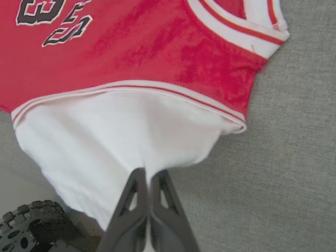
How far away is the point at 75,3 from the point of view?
285mm

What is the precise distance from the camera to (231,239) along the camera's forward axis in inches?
7.80

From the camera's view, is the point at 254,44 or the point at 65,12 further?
the point at 65,12

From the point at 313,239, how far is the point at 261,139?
7.6 centimetres

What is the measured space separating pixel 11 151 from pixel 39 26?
5.73 inches

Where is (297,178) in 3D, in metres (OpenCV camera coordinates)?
(0.090, 0.037, 0.190)

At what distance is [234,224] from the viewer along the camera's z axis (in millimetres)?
201

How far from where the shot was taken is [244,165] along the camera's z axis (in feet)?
0.679

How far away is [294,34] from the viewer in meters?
0.213

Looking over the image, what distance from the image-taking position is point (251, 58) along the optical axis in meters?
0.212

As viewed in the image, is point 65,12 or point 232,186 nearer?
point 232,186

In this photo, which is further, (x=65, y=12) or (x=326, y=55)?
(x=65, y=12)

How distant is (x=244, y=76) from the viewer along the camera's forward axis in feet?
0.701

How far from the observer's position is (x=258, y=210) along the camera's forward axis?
19.6 centimetres

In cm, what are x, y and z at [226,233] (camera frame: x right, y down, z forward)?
(4.5, 8.2, 20.1)

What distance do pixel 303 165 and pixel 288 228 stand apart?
0.147 feet

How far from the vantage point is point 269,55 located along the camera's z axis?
21.2 centimetres

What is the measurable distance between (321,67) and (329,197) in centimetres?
9.1

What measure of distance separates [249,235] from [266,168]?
51 mm

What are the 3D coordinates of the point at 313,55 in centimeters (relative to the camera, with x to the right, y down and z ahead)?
(10.4, -4.9, 20.3)
